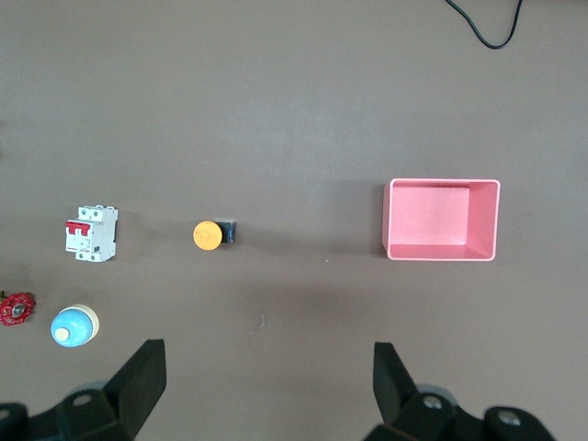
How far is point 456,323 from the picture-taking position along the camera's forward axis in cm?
55.6

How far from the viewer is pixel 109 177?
1.770 feet

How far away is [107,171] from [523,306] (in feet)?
2.218

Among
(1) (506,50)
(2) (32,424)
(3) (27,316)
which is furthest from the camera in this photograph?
(3) (27,316)

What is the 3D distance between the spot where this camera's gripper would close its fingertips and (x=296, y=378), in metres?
0.452

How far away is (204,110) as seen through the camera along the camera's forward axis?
52.5 centimetres

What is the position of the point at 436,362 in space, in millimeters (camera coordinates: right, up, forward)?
(224, -224, 563)

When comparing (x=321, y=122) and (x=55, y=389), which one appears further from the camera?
(x=55, y=389)

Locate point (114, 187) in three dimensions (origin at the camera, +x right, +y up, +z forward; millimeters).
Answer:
(-278, 52, 541)

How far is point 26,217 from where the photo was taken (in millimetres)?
549

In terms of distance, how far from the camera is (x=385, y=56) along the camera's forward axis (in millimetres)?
511

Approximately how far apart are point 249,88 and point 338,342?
1.351ft

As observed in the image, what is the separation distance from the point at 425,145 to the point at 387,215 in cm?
12.9

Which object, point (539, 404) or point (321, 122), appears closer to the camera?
point (321, 122)

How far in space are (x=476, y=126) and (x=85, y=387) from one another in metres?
0.742

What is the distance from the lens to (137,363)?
5.03 inches

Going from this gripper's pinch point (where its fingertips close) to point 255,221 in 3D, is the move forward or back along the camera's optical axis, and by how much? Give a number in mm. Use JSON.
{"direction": "forward", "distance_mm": 380}

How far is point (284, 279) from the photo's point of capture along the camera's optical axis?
554mm

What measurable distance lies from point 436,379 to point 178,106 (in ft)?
1.921

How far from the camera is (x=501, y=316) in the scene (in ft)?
1.814

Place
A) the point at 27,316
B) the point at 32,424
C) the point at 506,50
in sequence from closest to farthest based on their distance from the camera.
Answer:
the point at 32,424
the point at 506,50
the point at 27,316

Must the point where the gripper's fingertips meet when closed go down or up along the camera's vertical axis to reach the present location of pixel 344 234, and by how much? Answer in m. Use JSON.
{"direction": "up", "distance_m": 0.040}

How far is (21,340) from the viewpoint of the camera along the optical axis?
575mm

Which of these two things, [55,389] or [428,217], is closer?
[428,217]

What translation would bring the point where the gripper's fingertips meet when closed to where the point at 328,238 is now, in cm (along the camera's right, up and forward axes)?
(6.0, 3.5, 38.1)

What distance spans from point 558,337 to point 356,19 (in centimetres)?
57.6

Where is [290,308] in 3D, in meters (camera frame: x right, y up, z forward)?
(-0.009, -0.135, 0.558)
